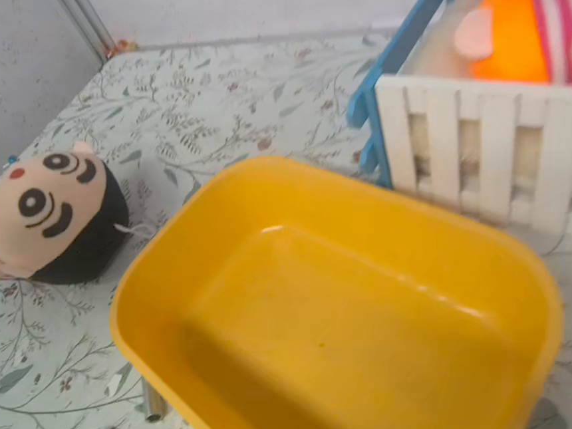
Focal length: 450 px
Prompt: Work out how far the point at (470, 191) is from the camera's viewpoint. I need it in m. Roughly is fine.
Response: The range from the camera to the point at (470, 191) is 0.31 m.

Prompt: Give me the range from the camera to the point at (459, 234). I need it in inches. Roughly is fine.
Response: Seen from the camera, the point at (459, 234) lies at a depth of 10 in.

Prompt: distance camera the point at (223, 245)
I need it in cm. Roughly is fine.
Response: The point at (223, 245) has a depth from the camera of 36 cm.

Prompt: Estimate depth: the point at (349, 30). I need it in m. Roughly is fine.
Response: From where the picture was taken, the point at (349, 30) is about 0.58 m away.

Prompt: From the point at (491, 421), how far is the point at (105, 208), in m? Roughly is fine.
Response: The distance of the point at (491, 421) from the point at (105, 208) is about 0.33 m.

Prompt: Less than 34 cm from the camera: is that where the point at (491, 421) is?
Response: yes

